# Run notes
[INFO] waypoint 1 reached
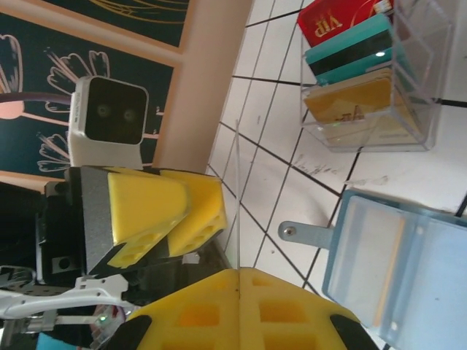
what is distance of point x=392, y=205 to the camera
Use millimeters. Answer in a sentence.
Point x=392, y=205 sits about 220 millimetres away.
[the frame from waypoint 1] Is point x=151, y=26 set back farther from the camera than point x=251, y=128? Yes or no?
yes
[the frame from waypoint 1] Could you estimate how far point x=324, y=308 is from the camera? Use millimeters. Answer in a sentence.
It's roughly 65 millimetres from the lens.
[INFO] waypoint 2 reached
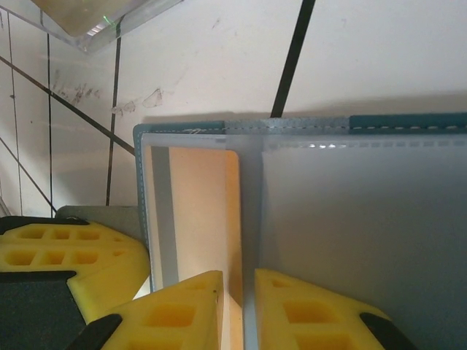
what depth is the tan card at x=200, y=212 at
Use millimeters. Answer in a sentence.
It's about 102 millimetres away.
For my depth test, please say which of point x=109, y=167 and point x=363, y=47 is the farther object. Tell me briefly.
Point x=109, y=167.
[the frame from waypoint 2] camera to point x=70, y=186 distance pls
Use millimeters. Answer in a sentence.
I'd estimate 214 millimetres.
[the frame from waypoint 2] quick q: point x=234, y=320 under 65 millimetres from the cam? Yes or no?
no
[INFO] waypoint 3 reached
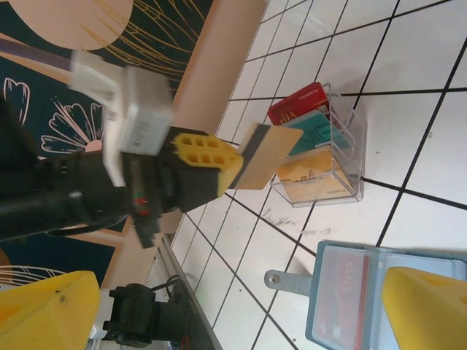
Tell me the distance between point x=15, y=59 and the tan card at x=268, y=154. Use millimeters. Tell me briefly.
Roughly 614 millimetres in a straight line.
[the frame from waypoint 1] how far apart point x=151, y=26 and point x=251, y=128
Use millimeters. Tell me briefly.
Just about 326 millimetres.
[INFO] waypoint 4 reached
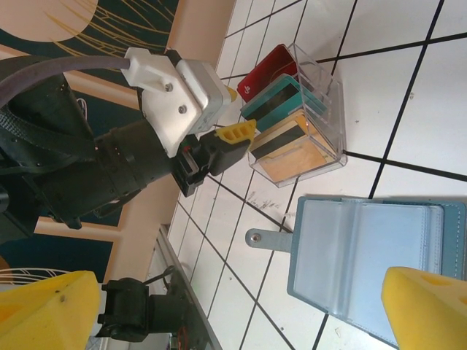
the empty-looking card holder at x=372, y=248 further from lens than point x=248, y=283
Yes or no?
no
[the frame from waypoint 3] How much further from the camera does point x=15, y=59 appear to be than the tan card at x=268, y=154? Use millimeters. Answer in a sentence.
Point x=15, y=59 is 314 millimetres farther back.
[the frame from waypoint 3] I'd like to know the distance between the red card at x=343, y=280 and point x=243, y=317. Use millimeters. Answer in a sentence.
The distance is about 183 millimetres.
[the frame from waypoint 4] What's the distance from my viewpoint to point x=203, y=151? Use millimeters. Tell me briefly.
Depth: 256 millimetres.
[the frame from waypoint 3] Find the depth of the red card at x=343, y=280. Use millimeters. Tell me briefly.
Roughly 280 millimetres.
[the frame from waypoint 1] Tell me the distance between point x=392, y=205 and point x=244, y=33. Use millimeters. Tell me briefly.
About 491 millimetres apart.
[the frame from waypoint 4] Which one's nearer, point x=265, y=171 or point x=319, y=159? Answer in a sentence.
That's point x=319, y=159.
